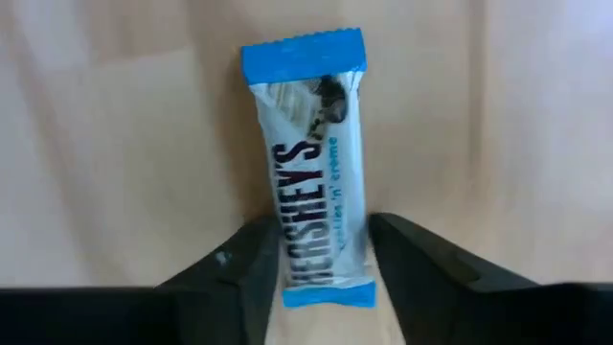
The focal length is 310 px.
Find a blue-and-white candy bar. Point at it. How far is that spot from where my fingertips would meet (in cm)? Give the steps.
Where the fingertips would meet: pixel (334, 224), depth ~ 10.9 cm
Blue-and-white candy bar: pixel (314, 164), depth ~ 8.4 cm
Forward = object depth - fingertip depth = 8.4 - 10.9 = -2.5 cm
Right of the fingertips ~ -0.8 cm
Down from the fingertips ~ -2.0 cm
Total distance = sqrt(forward**2 + right**2 + down**2) = sqrt((-2.5)**2 + (-0.8)**2 + (-2.0)**2) = 3.3 cm
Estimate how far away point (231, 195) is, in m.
0.10
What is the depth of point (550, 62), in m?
0.09
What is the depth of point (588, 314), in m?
0.04
